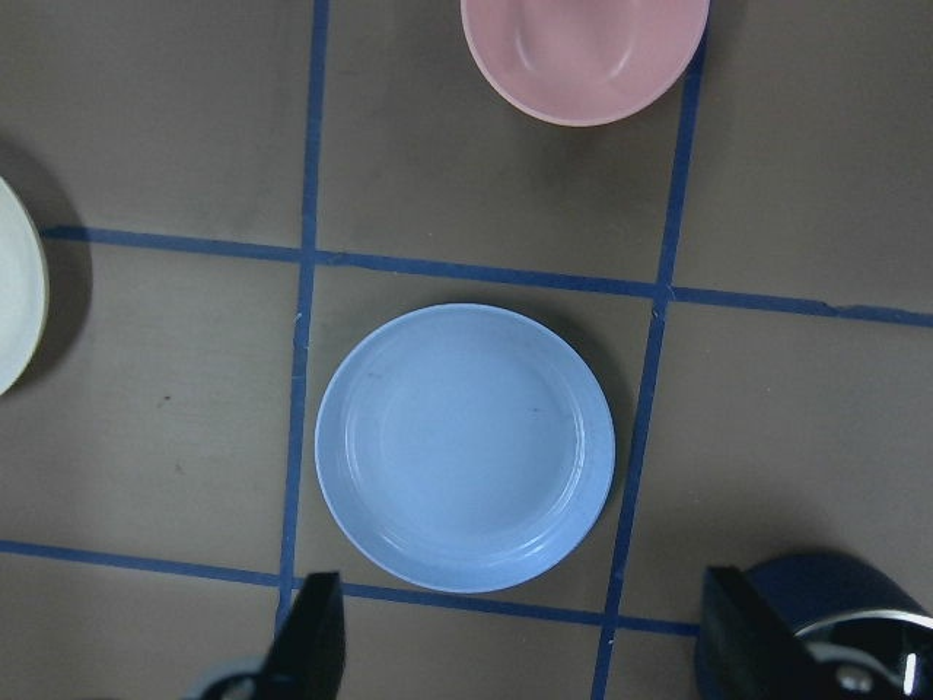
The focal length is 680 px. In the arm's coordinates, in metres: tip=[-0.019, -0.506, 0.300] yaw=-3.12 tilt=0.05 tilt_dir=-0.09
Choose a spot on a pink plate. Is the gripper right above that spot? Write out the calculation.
Pink plate: pixel (575, 61)
Where the gripper would land: (511, 386)
Gap right in the image ≈ 0.043 m
Gap up in the image ≈ 0.206 m
Image right, in the arm's axes = (cos(yaw), sin(yaw)) = (cos(-3.12), sin(-3.12)) = (-1.000, -0.022)
Image up, in the arm's axes = (-sin(yaw), cos(yaw)) = (0.022, -1.000)
Move = gap right × image right + gap up × image up = 0.043 × (-1.000, -0.022) + 0.206 × (0.022, -1.000) = (-0.038, -0.207) m
Goal = tip + move = (-0.019, -0.506) + (-0.038, -0.207) = (-0.057, -0.713) m
Length of the move = √((-0.038)² + (-0.207)²) = 0.210 m
Lined up (within 0.02 m)? 0.210 ≥ 0.02, so no
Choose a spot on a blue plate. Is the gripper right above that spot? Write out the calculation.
Blue plate: pixel (464, 445)
Where the gripper would land: (511, 386)
Gap right in the image ≈ -0.034 m
Gap up in the image ≈ -0.042 m
Image right, in the arm's axes = (cos(yaw), sin(yaw)) = (cos(-3.12), sin(-3.12)) = (-1.000, -0.022)
Image up, in the arm's axes = (-sin(yaw), cos(yaw)) = (0.022, -1.000)
Move = gap right × image right + gap up × image up = -0.034 × (-1.000, -0.022) + (-0.042) × (0.022, -1.000) = (0.033, 0.043) m
Goal = tip + move = (-0.019, -0.506) + (0.033, 0.043) = (0.014, -0.463) m
Length of the move = √(0.033² + 0.043²) = 0.054 m
Lined up (within 0.02 m)? 0.054 ≥ 0.02, so no
